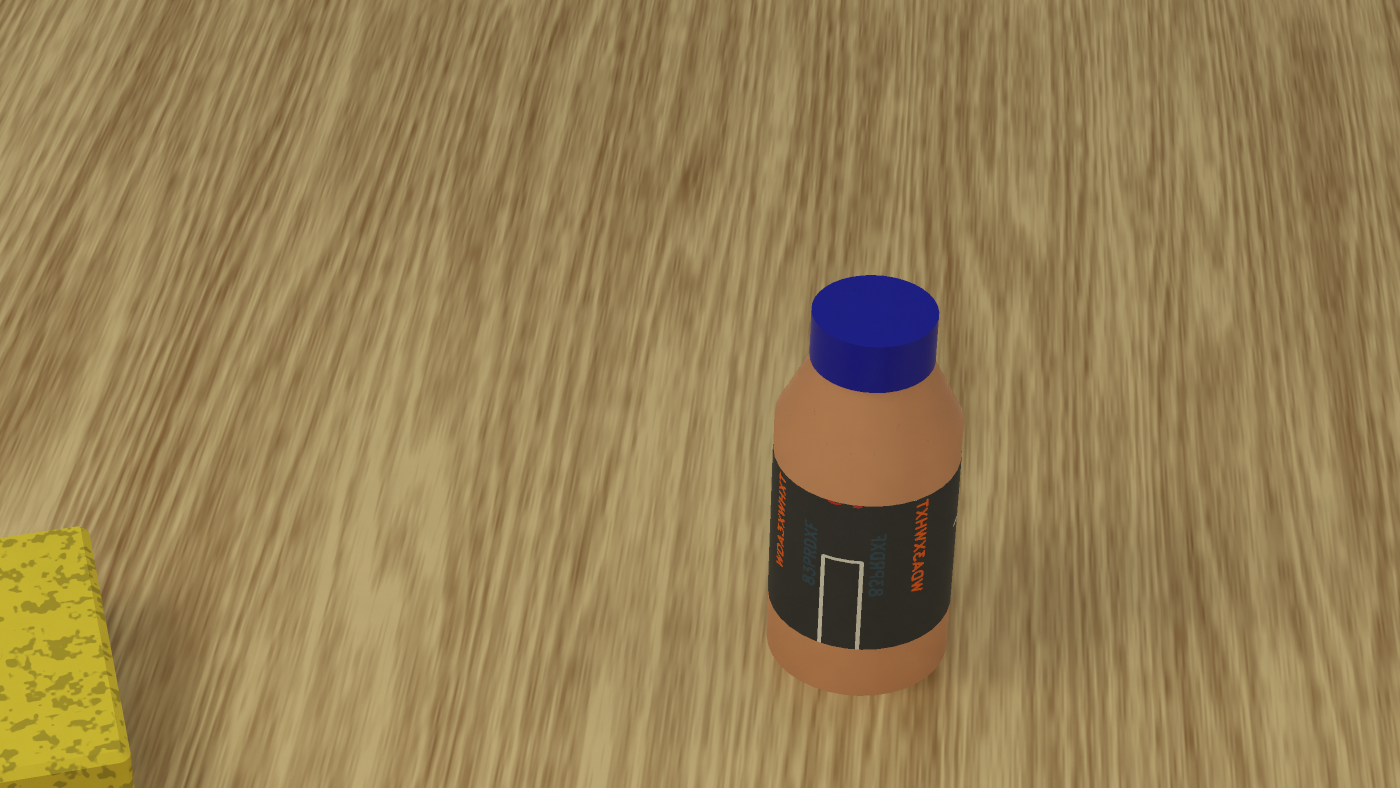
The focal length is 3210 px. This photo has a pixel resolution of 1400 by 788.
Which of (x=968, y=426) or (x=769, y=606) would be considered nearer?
(x=769, y=606)

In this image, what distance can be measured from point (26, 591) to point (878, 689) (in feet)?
0.684

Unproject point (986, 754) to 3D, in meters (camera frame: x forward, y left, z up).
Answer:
(0.775, -0.069, -0.087)

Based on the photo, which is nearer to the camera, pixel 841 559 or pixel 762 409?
pixel 841 559

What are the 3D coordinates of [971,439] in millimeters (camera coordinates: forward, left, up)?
(878, -74, -12)

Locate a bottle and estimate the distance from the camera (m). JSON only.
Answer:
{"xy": [864, 494], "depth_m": 0.755}

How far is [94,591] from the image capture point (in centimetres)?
77.3

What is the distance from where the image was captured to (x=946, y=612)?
794 millimetres

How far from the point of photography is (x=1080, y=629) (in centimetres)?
81.3

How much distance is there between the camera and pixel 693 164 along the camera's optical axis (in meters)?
0.991

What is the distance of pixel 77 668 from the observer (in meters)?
0.749

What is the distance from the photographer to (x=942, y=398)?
0.758 metres

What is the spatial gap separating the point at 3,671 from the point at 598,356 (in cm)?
22.1

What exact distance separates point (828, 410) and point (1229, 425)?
177mm

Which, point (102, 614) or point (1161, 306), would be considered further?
point (1161, 306)

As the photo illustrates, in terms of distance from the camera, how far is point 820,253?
3.122 ft

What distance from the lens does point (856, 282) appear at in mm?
761

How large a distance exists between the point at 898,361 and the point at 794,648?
8.9 centimetres
